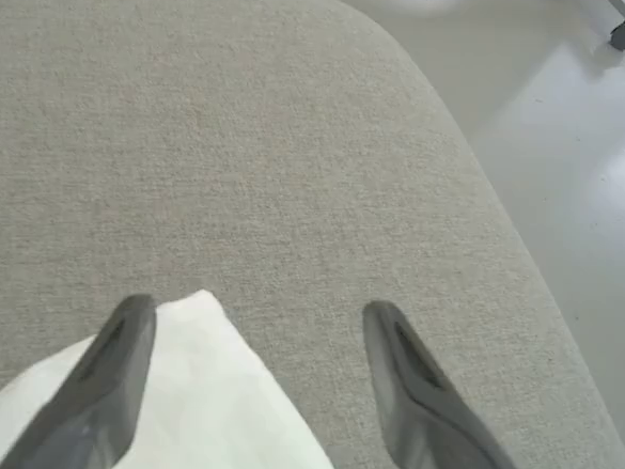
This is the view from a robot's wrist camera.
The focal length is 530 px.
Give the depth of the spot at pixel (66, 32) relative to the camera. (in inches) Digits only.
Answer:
9.3
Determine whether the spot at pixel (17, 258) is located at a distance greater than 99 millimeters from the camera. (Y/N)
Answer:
Y
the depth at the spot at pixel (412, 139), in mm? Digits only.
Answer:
292
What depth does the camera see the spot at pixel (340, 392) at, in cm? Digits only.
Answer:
18.7
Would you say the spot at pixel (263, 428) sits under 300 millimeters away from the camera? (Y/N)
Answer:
Y
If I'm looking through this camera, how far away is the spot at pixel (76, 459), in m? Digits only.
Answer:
0.066
